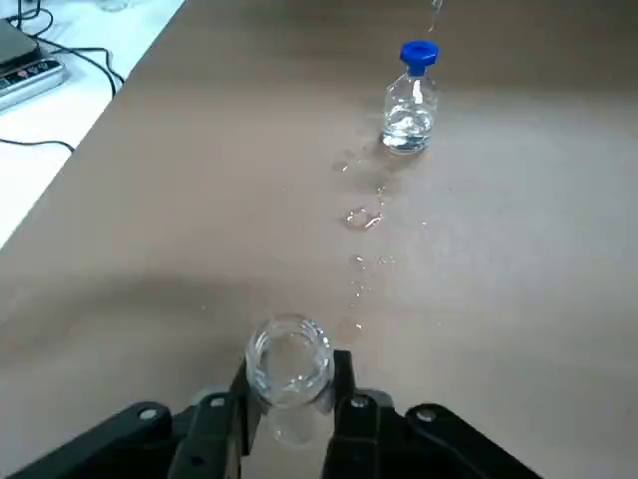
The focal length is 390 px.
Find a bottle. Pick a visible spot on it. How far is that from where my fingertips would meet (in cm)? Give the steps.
Where the fingertips would meet: at (300, 370), depth ≈ 15.6 cm
Bottle: at (411, 97), depth ≈ 40.2 cm
Forward = object depth - fingertip depth = 40.2 - 15.6 = 24.6 cm
Right of the fingertips ≈ 10.3 cm
Down from the fingertips ≈ -20.5 cm
Distance = sqrt(forward^2 + right^2 + down^2) = sqrt(24.6^2 + 10.3^2 + (-20.5)^2) = 33.6 cm
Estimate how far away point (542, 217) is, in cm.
38.3
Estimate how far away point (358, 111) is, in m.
0.500
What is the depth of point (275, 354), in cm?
14.5
